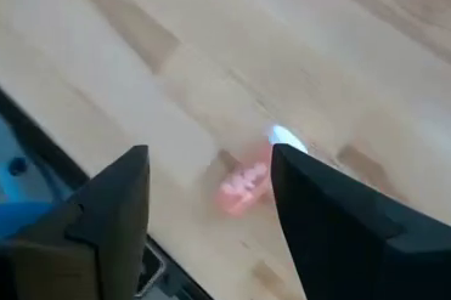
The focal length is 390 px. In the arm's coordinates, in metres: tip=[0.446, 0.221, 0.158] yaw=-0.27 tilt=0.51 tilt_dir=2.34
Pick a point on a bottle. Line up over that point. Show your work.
Bottle: at (243, 185)
Where the gripper would land: (304, 99)
Error right in the picture ≈ -0.035 m
Error up in the picture ≈ -0.058 m
Picture right, in the arm's axes = (cos(yaw), sin(yaw)) = (cos(-0.27), sin(-0.27)) = (0.964, -0.267)
Picture up, in the arm's axes = (-sin(yaw), cos(yaw)) = (0.267, 0.964)
Move = error right × picture right + error up × picture up = -0.035 × (0.964, -0.267) + (-0.058) × (0.267, 0.964) = (-0.049, -0.047) m
New position = tip + move = (0.446, 0.221) + (-0.049, -0.047) = (0.397, 0.174) m
Distance to move = √((-0.049)² + (-0.047)²) = 0.068 m
Lined up to begin with (within 0.02 m)? 0.068 ≥ 0.02, so no
